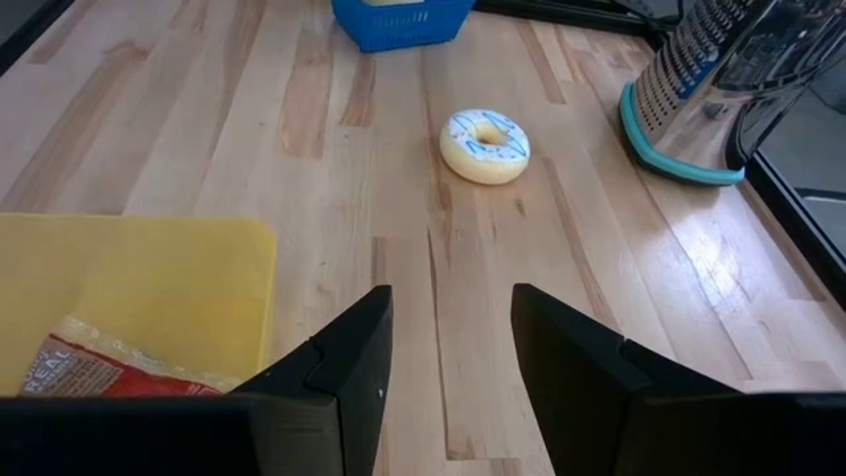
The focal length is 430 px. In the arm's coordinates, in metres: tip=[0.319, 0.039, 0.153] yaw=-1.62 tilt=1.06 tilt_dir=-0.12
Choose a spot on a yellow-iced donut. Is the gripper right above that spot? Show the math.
Yellow-iced donut: at (485, 151)
Going straight down, the gripper lands at: (403, 461)
Error right in the image ≈ 0.062 m
Error up in the image ≈ 0.233 m
Image right, in the arm's axes = (cos(yaw), sin(yaw)) = (cos(-1.62), sin(-1.62)) = (-0.049, -0.999)
Image up, in the arm's axes = (-sin(yaw), cos(yaw)) = (0.999, -0.049)
Move = error right × image right + error up × image up = 0.062 × (-0.049, -0.999) + 0.233 × (0.999, -0.049) = (0.230, -0.073) m
Target = tip + move = (0.319, 0.039) + (0.230, -0.073) = (0.549, -0.034) m
Distance to move = √(0.230² + (-0.073)²) = 0.241 m
Lined up (within 0.02 m)? 0.241 ≥ 0.02, so no
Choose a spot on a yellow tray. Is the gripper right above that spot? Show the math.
Yellow tray: at (163, 279)
Going straight down, the gripper lands at: (403, 461)
Error right in the image ≈ -0.152 m
Error up in the image ≈ 0.090 m
Image right, in the arm's axes = (cos(yaw), sin(yaw)) = (cos(-1.62), sin(-1.62)) = (-0.049, -0.999)
Image up, in the arm's axes = (-sin(yaw), cos(yaw)) = (0.999, -0.049)
Move = error right × image right + error up × image up = -0.152 × (-0.049, -0.999) + 0.090 × (0.999, -0.049) = (0.097, 0.147) m
Target = tip + move = (0.319, 0.039) + (0.097, 0.147) = (0.416, 0.186) m
Distance to move = √(0.097² + 0.147²) = 0.176 m
Lined up (within 0.02 m)? 0.176 ≥ 0.02, so no
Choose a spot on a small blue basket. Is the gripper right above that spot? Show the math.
Small blue basket: at (386, 27)
Going straight down, the gripper lands at: (403, 461)
Error right in the image ≈ -0.032 m
Error up in the image ≈ 0.416 m
Image right, in the arm's axes = (cos(yaw), sin(yaw)) = (cos(-1.62), sin(-1.62)) = (-0.049, -0.999)
Image up, in the arm's axes = (-sin(yaw), cos(yaw)) = (0.999, -0.049)
Move = error right × image right + error up × image up = -0.032 × (-0.049, -0.999) + 0.416 × (0.999, -0.049) = (0.417, 0.012) m
Target = tip + move = (0.319, 0.039) + (0.417, 0.012) = (0.736, 0.051) m
Distance to move = √(0.417² + 0.012²) = 0.417 m
Lined up (within 0.02 m)? 0.417 ≥ 0.02, so no
